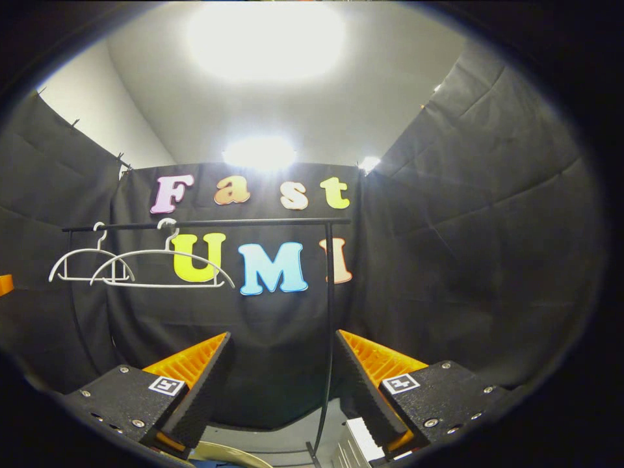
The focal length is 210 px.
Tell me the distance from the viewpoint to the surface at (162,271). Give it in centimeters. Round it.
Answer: 84 centimeters, roughly.
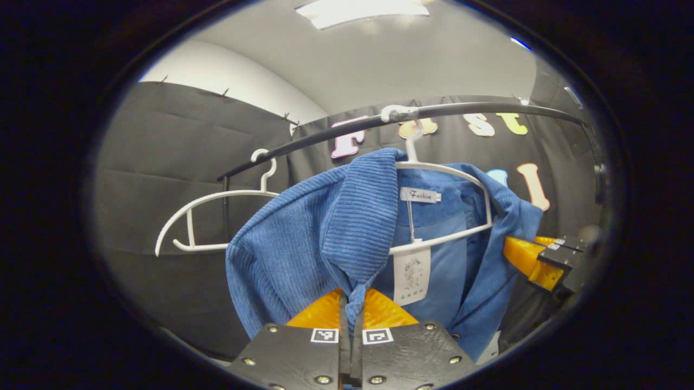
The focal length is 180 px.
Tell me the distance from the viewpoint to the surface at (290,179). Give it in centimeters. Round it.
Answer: 116 centimeters, roughly.
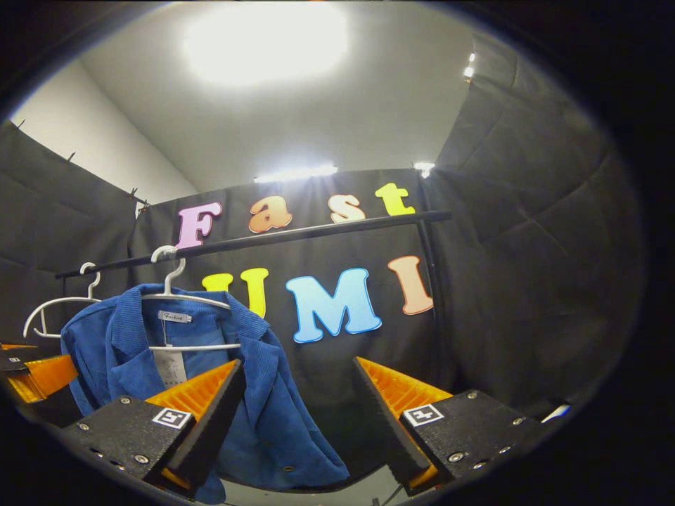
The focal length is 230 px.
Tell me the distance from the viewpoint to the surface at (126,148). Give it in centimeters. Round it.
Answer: 127 centimeters, roughly.
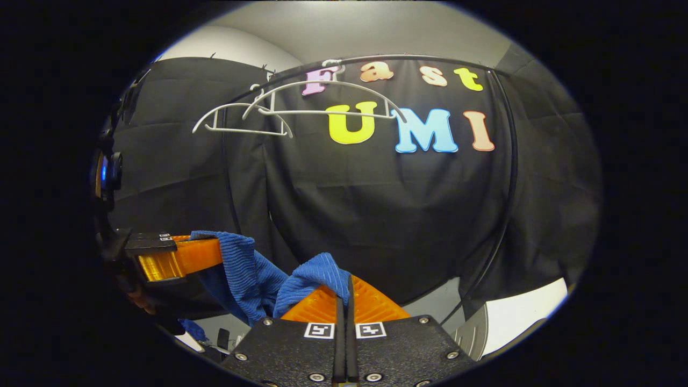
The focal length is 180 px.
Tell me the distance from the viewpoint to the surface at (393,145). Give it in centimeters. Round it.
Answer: 82 centimeters, roughly.
